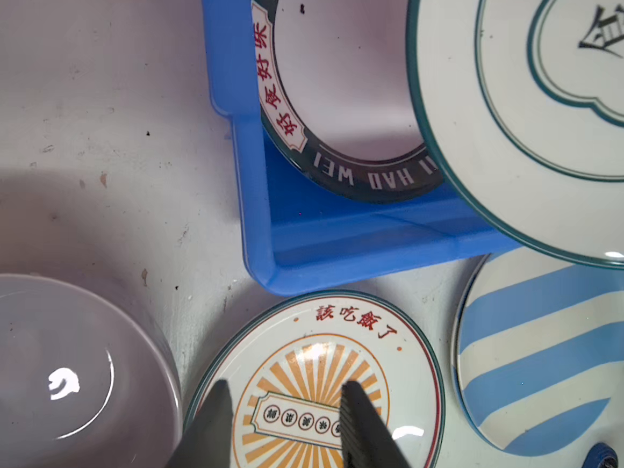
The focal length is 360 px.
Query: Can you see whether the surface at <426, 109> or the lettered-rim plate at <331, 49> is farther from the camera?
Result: The lettered-rim plate at <331, 49>.
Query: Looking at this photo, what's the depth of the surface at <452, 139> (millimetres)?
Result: 165 mm.
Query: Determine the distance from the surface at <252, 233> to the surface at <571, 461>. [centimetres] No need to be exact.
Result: 43 cm.
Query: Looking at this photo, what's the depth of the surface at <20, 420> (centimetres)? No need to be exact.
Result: 22 cm.
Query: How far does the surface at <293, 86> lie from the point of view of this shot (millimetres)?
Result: 228 mm.
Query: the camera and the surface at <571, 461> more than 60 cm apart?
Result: No.
